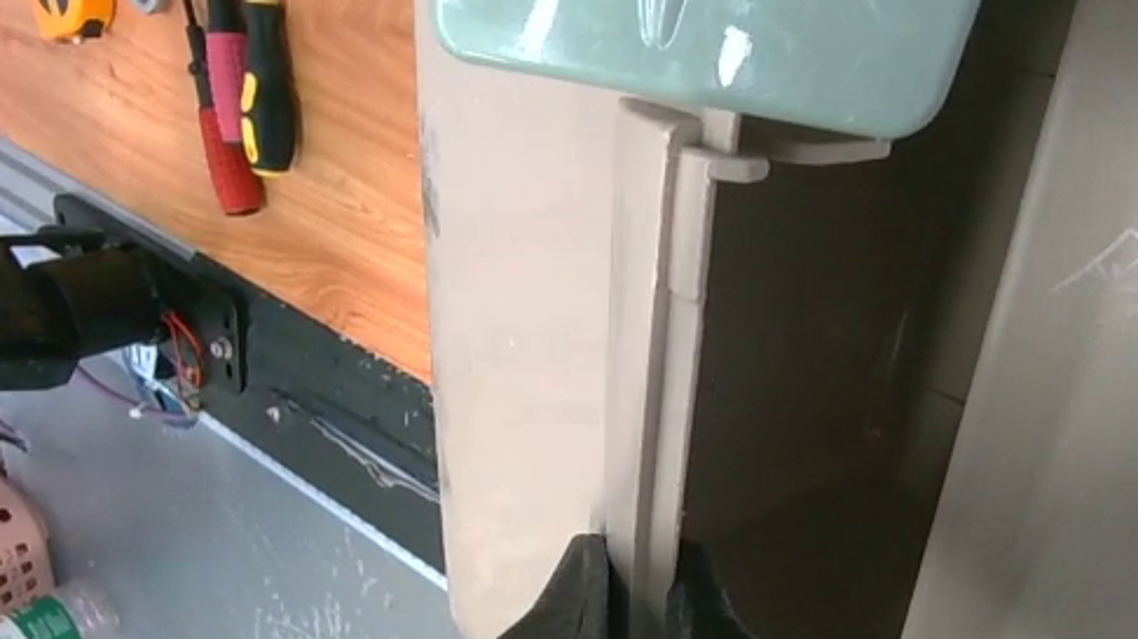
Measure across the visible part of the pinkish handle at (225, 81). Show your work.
Real size ≈ 5.3 cm
Endpoints: (225, 33), (225, 141)
Apparent size = 141 − 33 = 108 px
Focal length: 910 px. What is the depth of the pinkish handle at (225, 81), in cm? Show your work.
Distance from the camera = focal length × real size / apparent size = 910 × 5.3 / 108 = 44.7 cm
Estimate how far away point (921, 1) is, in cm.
8.7
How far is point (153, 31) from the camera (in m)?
0.510
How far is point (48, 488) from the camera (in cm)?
84.0
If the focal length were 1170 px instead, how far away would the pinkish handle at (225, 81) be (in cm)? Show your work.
Distance from the camera = focal length × real size / apparent size = 1170 × 5.3 / 108 = 57.4 cm
